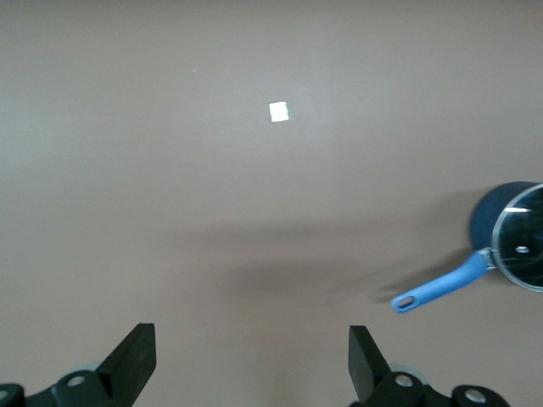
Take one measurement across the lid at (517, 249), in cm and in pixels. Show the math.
Actual size ≈ 13.7 cm
Edges: (517, 196), (517, 284)
Apparent size = 284 − 196 = 88 px
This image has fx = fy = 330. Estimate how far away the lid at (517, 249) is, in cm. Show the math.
Distance = focal length × actual size / apparent size = 330 × 13.7 / 88 = 51.4 cm
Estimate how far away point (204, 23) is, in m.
0.545
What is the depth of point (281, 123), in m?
0.564
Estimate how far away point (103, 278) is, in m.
0.621
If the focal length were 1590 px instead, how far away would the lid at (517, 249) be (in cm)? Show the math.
Distance = focal length × actual size / apparent size = 1590 × 13.7 / 88 = 247.5 cm
